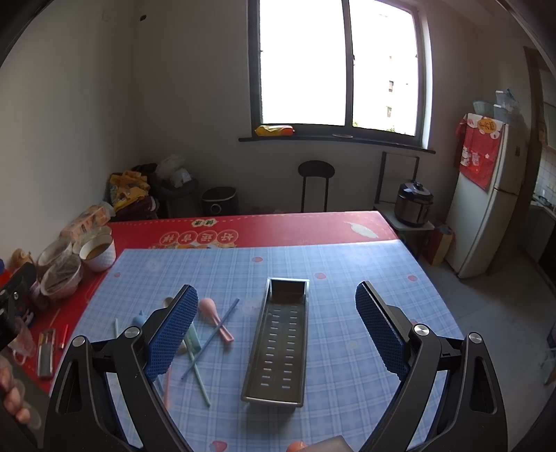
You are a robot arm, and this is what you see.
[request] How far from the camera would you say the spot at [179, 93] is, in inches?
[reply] Around 44.4 in
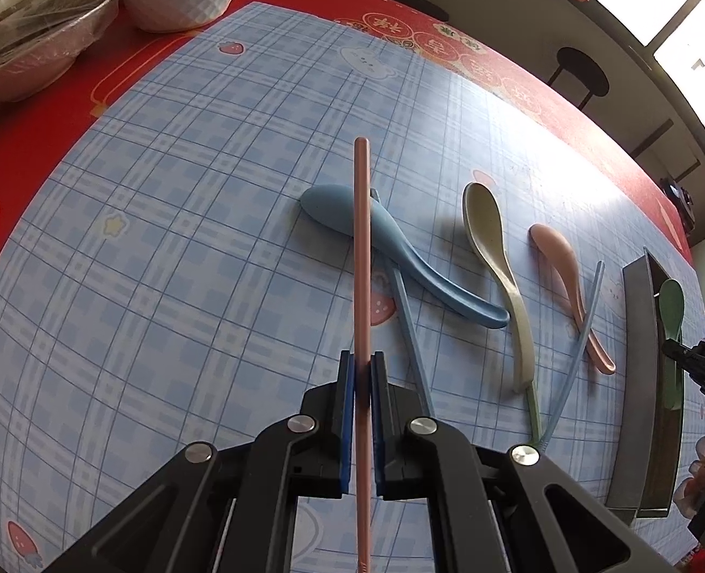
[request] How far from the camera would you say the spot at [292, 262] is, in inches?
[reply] Around 7.1 in
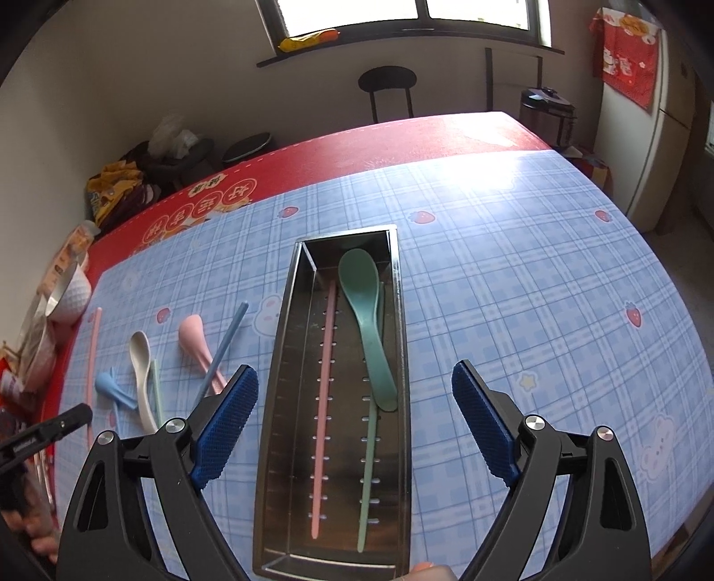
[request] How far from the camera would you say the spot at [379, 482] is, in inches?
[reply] Around 6.3 in
